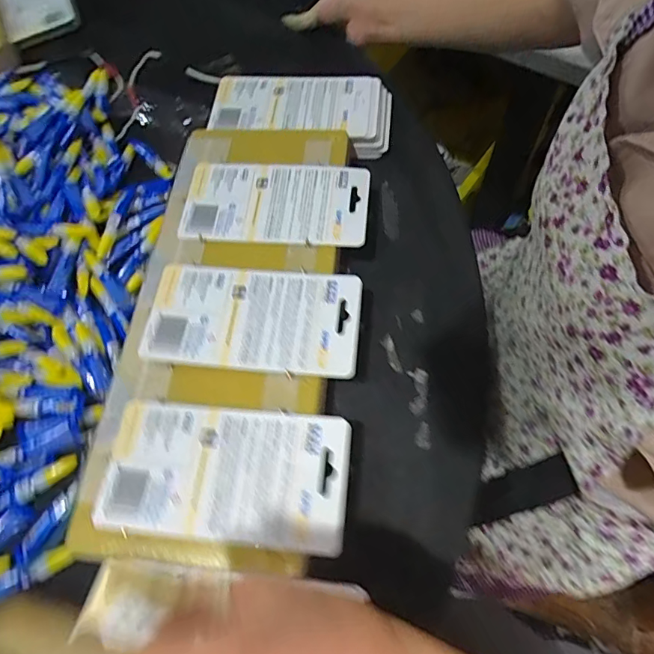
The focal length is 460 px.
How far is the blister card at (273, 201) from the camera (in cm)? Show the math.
Opposite edges: (186, 198), (368, 208)
Actual size ~ 16.7 cm
Size in pixels = sqrt((368 - 186)**2 + (208 - 198)**2) = 182 px
Distance from the camera = focal length * actual size / size in pixels = 460 * 16.7 / 182 = 42.2 cm
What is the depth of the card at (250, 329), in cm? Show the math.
Opposite edges: (150, 310), (359, 329)
Actual size ~ 17.2 cm
Size in pixels = sqrt((359 - 150)**2 + (329 - 310)**2) = 210 px
Distance from the camera = focal length * actual size / size in pixels = 460 * 17.2 / 210 = 37.7 cm
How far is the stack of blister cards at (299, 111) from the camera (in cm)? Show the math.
Opposite edges: (218, 87), (391, 122)
Actual size ~ 19.4 cm
Size in pixels = sqrt((391 - 218)**2 + (122 - 87)**2) = 177 px
Distance from the camera = focal length * actual size / size in pixels = 460 * 19.4 / 177 = 50.4 cm
